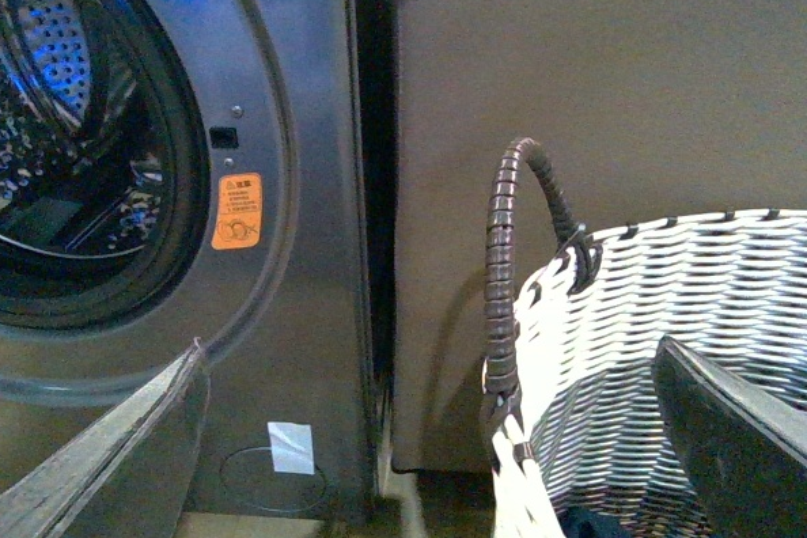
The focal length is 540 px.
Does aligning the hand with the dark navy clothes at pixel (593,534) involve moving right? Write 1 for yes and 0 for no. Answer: 1
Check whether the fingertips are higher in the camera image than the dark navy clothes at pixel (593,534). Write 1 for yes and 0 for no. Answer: 1
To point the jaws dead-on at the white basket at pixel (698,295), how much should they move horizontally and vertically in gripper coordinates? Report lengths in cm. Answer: 22.4cm right and 16.0cm down
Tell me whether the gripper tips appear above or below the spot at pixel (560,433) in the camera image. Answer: above
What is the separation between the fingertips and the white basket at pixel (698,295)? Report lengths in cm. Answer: approx. 36.1cm
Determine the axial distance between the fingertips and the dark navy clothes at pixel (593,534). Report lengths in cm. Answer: approx. 16.8cm
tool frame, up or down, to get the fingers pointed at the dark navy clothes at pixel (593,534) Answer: down
